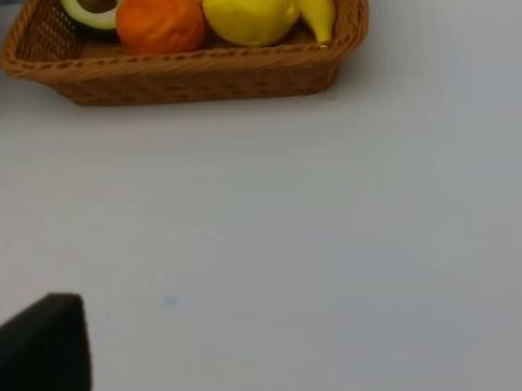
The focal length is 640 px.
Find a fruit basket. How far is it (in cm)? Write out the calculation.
Pixel: (47, 50)
Edges: (9, 31), (367, 6)
Apparent size = sqrt((367 - 9)^2 + (31 - 6)^2) = 359 px
True size: about 29.5 cm
Distance = focal length * true size / apparent size = 640 * 29.5 / 359 = 52.6 cm
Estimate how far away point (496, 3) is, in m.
0.623
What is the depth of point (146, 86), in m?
0.529
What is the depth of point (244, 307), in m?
0.422
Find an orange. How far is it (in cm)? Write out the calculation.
Pixel: (160, 18)
Edges: (117, 20), (203, 17)
Apparent size = sqrt((203 - 117)^2 + (20 - 17)^2) = 86 px
True size: about 7.2 cm
Distance = focal length * true size / apparent size = 640 * 7.2 / 86 = 53.6 cm
